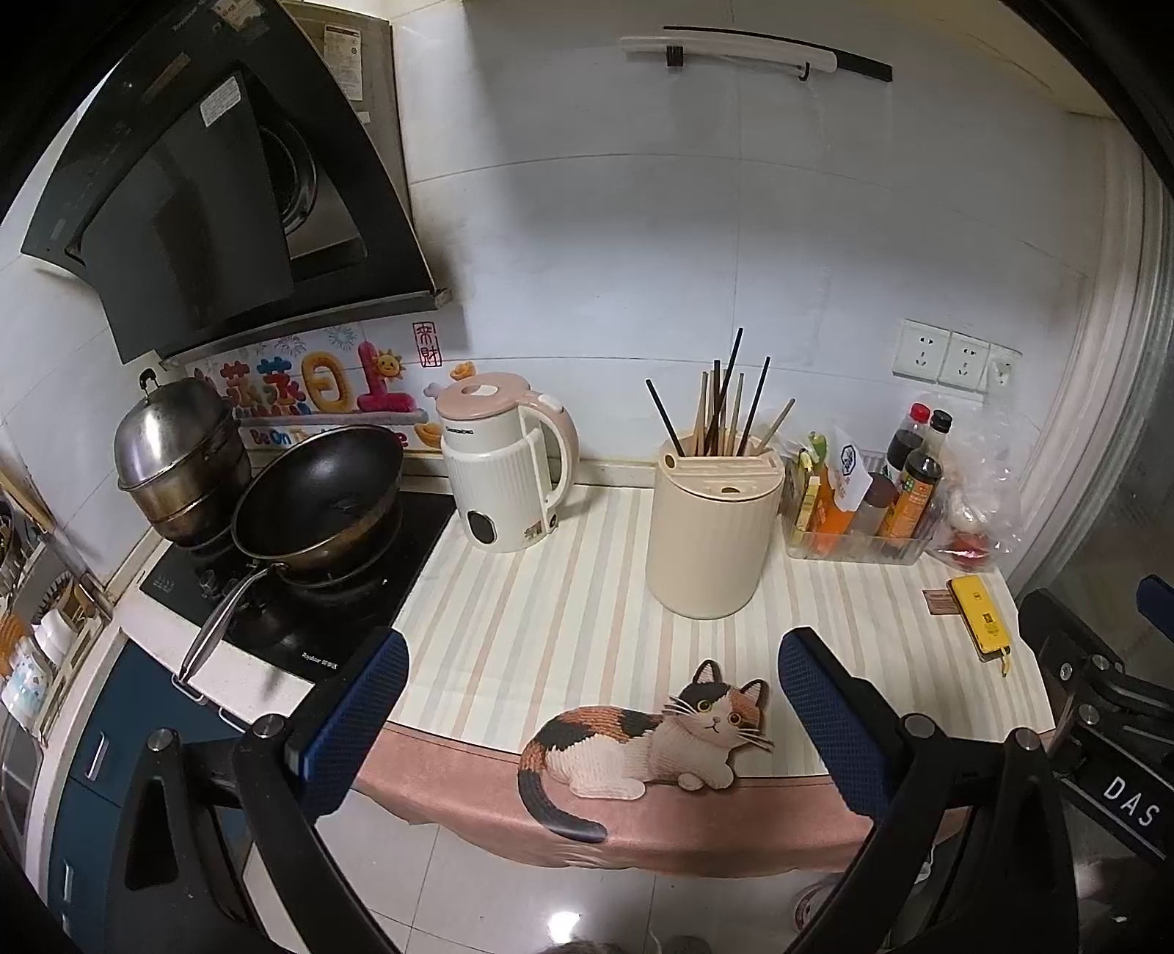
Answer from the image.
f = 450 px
If a cloth were dragged sideways across the view toward the right, which would be the final one it met, the wok or the pink-and-white kettle?
Answer: the pink-and-white kettle
Facing the camera, which way do I nudge the wok so it gets nearer the pink-and-white kettle, my left or right?
Answer: left
